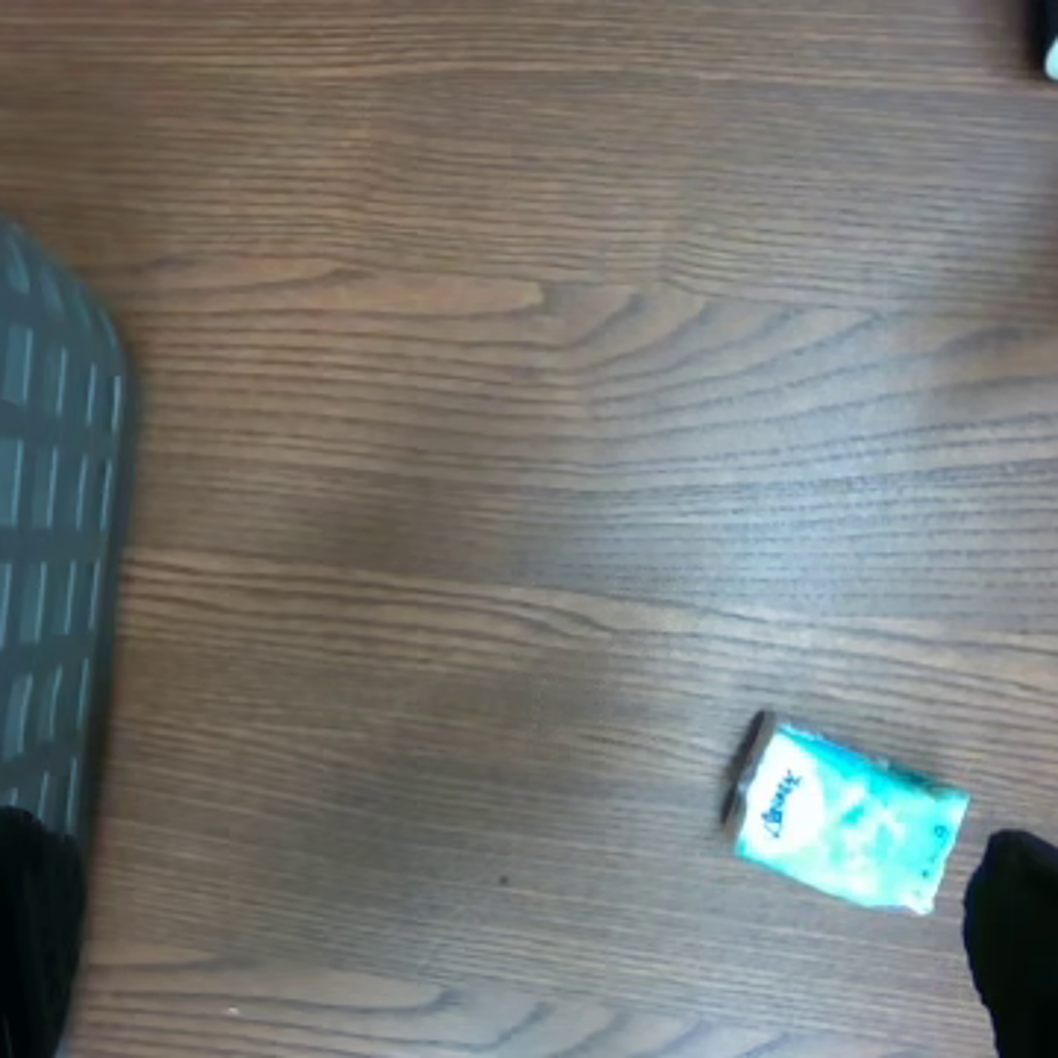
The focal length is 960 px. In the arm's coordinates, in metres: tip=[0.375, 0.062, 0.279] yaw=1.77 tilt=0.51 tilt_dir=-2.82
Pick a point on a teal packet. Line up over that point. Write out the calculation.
Teal packet: at (841, 821)
Spot straight below the gripper: (561, 656)
Offset right in the picture ≈ 0.102 m
Offset up in the picture ≈ -0.055 m
Picture right, in the arm's axes = (cos(yaw), sin(yaw)) = (cos(1.77), sin(1.77)) = (-0.198, 0.980)
Picture up, in the arm's axes = (-sin(yaw), cos(yaw)) = (-0.980, -0.198)
Move = offset right · picture right + offset up · picture up = 0.102 · (-0.198, 0.980) + (-0.055) · (-0.980, -0.198) = (0.034, 0.111) m
New position = tip + move = (0.375, 0.062) + (0.034, 0.111) = (0.409, 0.173) m
Length of the move = √(0.034² + 0.111²) = 0.116 m
Already lined up (within 0.02 m)? 0.116 ≥ 0.02, so no
